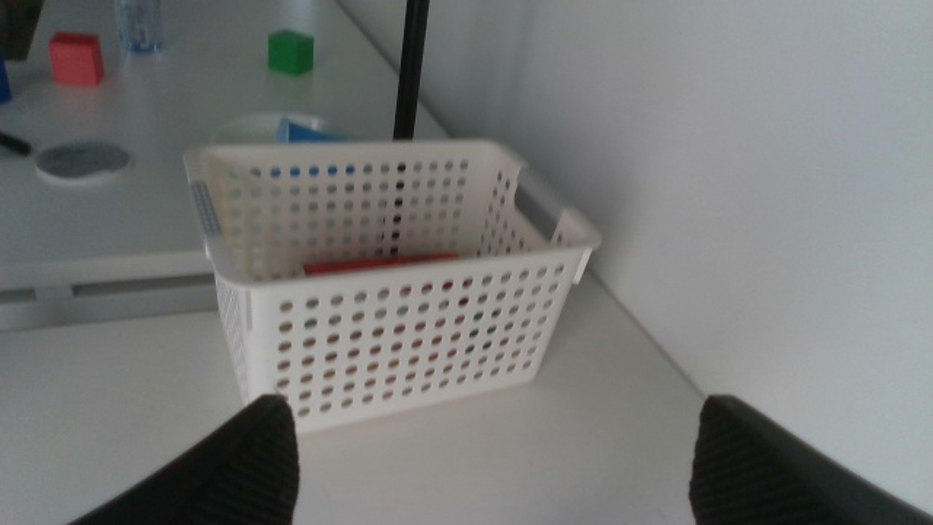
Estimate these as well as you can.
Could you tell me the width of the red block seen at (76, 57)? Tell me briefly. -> The red block seen at (76, 57) is roughly 62 mm across.
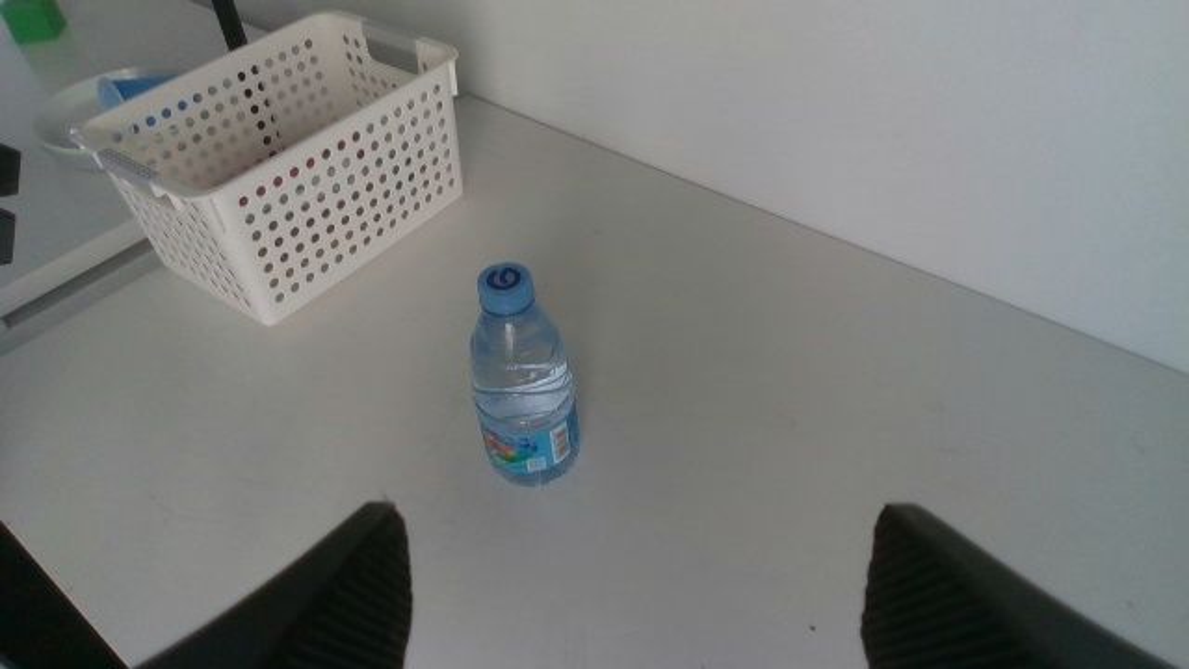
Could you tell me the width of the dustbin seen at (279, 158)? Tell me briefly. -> The dustbin seen at (279, 158) is roughly 295 mm across.
